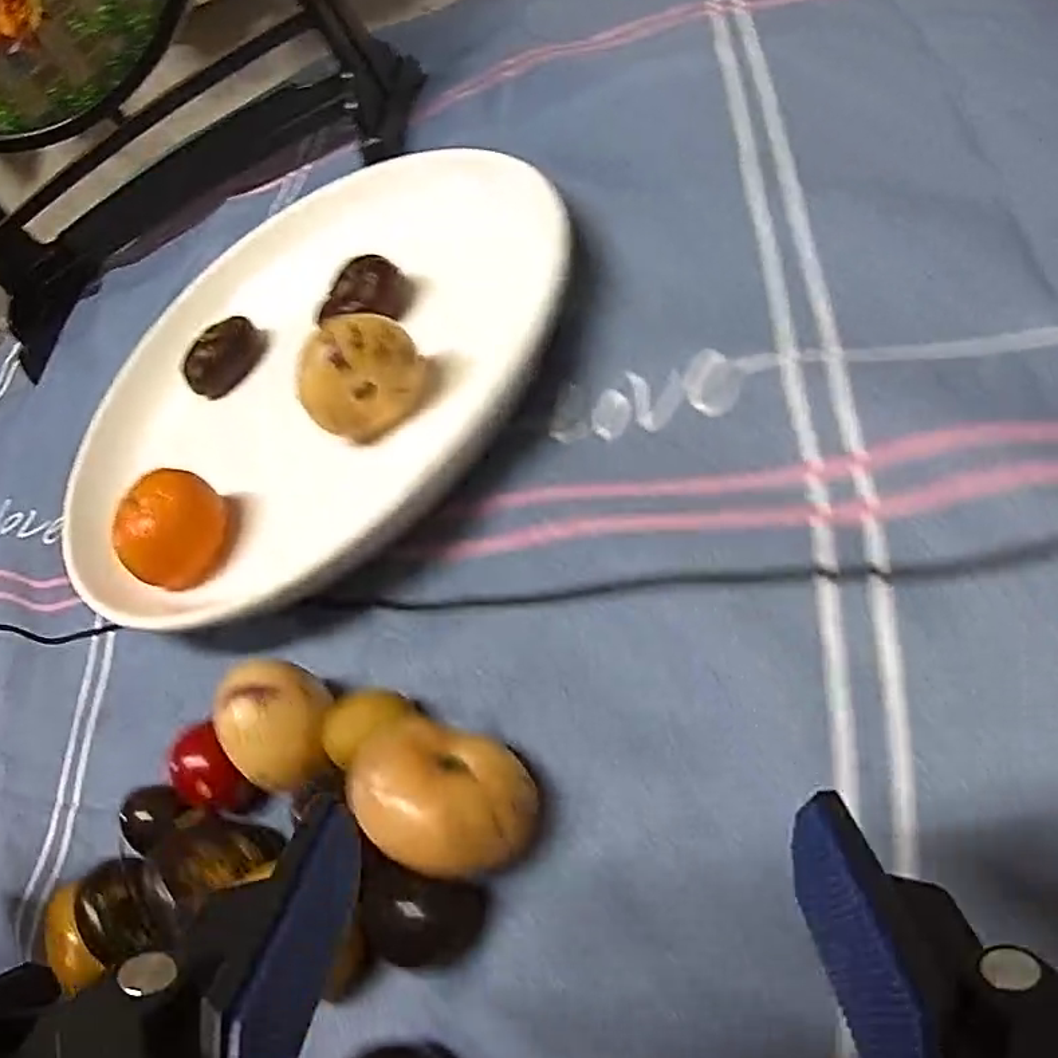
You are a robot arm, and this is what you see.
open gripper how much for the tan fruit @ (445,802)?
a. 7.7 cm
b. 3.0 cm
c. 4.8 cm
c
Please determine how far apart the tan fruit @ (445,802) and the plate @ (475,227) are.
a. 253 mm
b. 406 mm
a
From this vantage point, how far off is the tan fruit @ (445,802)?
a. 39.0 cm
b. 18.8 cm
b
